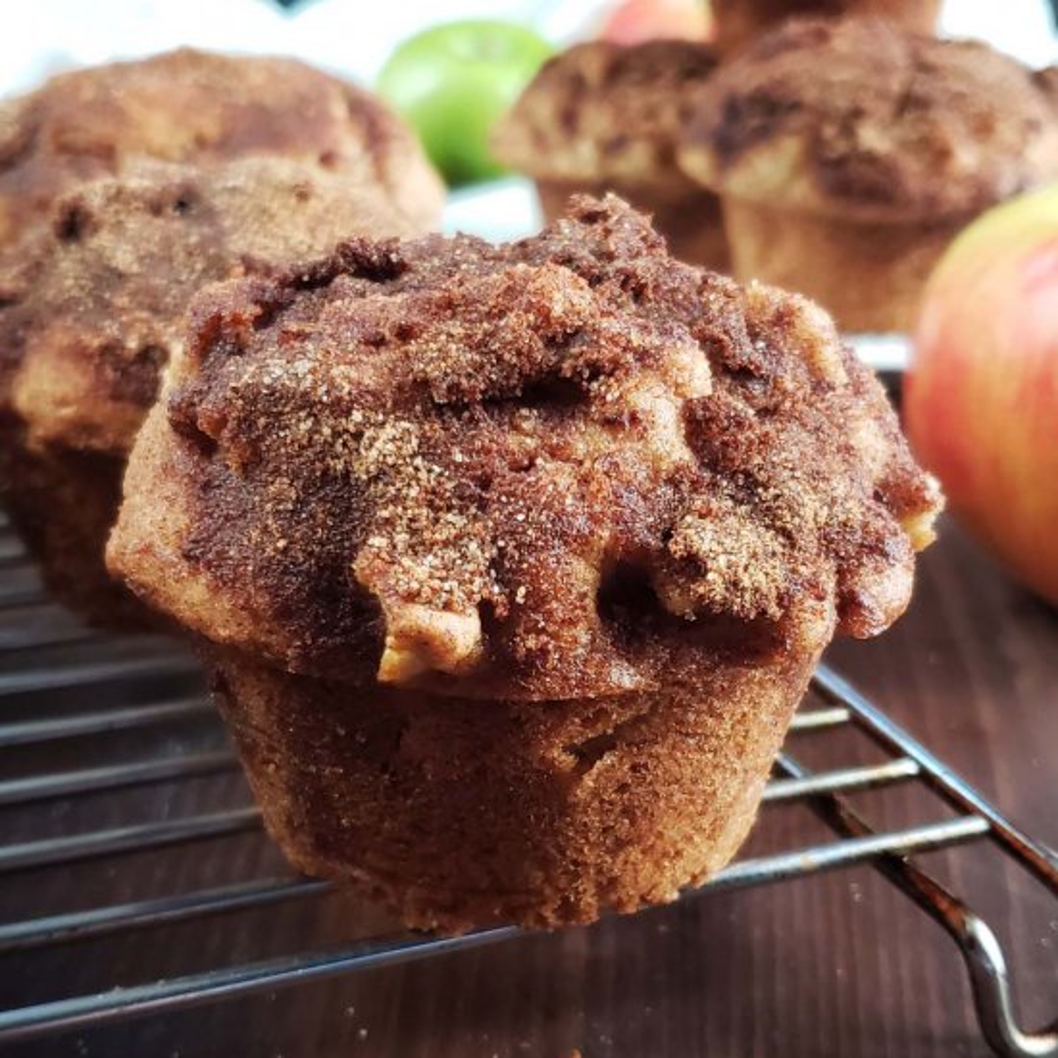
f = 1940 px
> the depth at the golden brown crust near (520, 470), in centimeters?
approximately 21.5 centimeters
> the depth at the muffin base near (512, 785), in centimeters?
approximately 23.0 centimeters
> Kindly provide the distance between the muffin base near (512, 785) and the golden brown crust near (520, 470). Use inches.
approximately 1.6 inches
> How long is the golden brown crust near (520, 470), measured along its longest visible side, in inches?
approximately 3.6 inches
